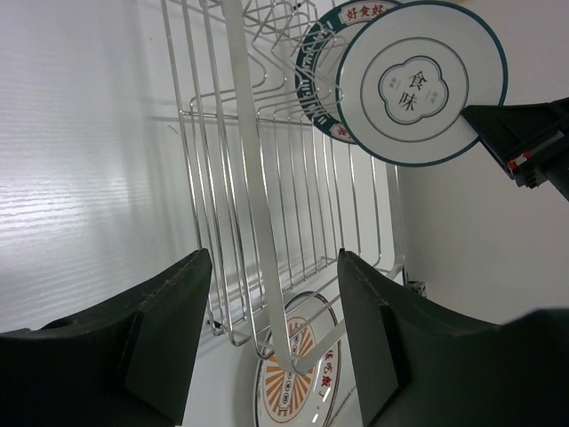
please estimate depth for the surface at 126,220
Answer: The surface at 126,220 has a depth from the camera of 26.7 centimetres.
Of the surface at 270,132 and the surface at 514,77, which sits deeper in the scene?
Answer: Of the surface at 270,132 and the surface at 514,77, the one farther from the camera is the surface at 514,77.
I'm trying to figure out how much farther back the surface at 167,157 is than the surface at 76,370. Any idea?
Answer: With the surface at 76,370 set to zero depth, the surface at 167,157 sits at 24.6 centimetres.
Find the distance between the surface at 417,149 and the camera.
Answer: The surface at 417,149 sits 40.0 centimetres from the camera.
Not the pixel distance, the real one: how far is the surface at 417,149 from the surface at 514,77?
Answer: distance from the surface at 417,149 to the surface at 514,77 is roughly 67.1 centimetres
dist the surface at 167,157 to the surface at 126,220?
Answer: The distance from the surface at 167,157 to the surface at 126,220 is 6.7 centimetres.
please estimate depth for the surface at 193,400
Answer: As far as I can tell, the surface at 193,400 is 31.1 centimetres from the camera.
